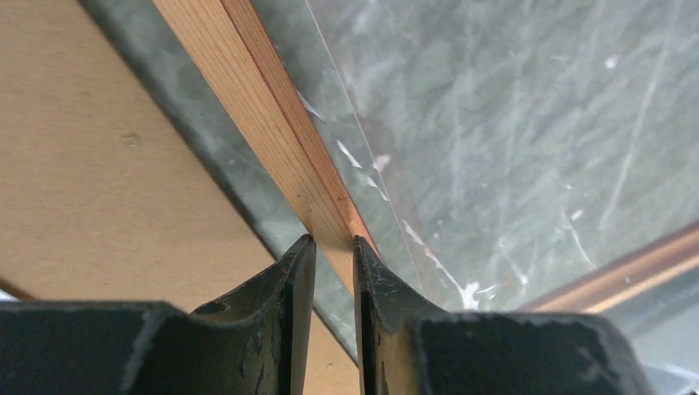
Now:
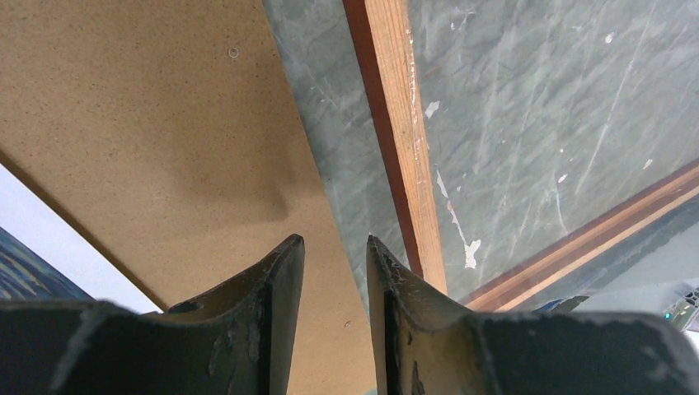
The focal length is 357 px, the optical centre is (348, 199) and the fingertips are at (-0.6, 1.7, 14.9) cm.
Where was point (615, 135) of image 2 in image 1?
[646, 163]
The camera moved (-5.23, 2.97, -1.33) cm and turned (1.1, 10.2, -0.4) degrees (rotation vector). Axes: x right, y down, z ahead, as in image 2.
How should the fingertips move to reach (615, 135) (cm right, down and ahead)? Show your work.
Same point in image 1: (646, 163)
Lens distortion: small
With the camera's turn undone = (646, 163) rotated by (-1.1, -10.2, 0.4) degrees = (551, 175)
Disparity in x = 551 - 615 = -64 px
Pixels from centre = 551 - 348 = 203 px
Depth = (focal length · move right - pixels from centre · move ahead) / disparity = (357 · (-5.23) - 203 · (-1.33)) / (-64) = (-1867.11 - (-269.99)) / (-64) = -1597.12 / (-64) = 25.0 cm
Right of the camera ≈ 19.0 cm
Down from the camera ≈ -4.6 cm
From the fingertips = (right, down, depth) - fingertips = (19.0, -4.6, 25.0) - (-0.6, 1.7, 14.9) = (19.6, -6.3, 10.1) cm
Is that point where the fingertips would close? no
